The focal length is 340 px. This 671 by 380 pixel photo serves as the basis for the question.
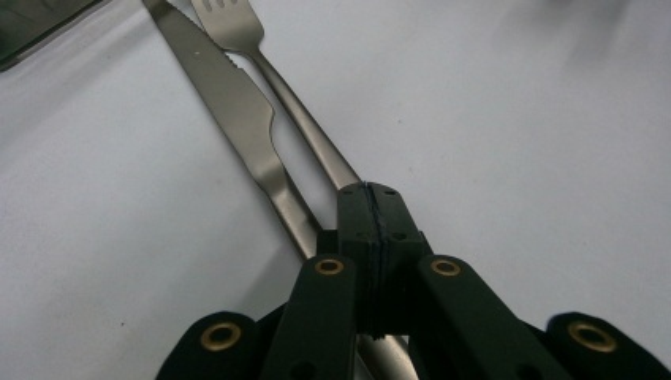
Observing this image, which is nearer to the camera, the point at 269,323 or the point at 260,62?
the point at 269,323

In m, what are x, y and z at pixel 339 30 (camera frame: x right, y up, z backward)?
(0.002, 0.073, -0.157)

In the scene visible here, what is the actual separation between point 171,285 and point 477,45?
0.163m

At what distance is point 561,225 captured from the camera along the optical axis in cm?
12.6

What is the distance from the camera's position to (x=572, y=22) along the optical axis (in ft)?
0.570

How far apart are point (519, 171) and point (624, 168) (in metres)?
0.046

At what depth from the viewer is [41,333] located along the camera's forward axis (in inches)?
3.87

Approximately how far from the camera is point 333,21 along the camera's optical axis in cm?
16.0

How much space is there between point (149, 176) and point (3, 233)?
0.046 metres

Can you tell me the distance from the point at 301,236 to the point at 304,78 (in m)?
0.070

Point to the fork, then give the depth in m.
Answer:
(306, 125), 0.129 m

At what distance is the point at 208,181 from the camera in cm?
12.2

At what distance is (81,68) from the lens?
0.137 m

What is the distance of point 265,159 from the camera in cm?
12.2

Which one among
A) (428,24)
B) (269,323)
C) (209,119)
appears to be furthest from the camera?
(428,24)

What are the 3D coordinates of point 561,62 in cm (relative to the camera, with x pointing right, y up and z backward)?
(10.7, 6.0, -16.1)

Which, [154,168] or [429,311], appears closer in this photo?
[429,311]

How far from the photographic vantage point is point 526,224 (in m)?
0.125

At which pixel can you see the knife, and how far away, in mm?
(230,102), 131 mm
